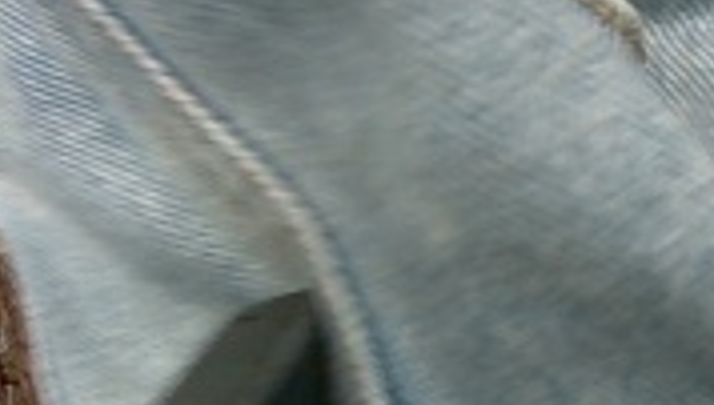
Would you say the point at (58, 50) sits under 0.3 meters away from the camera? Yes
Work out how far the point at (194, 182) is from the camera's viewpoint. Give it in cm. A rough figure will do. 11 centimeters
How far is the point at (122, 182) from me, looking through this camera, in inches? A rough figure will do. 4 inches
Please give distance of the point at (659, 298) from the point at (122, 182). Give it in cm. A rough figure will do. 7 centimeters
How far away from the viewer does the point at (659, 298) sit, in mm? 74 millimeters
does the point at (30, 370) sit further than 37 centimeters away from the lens No
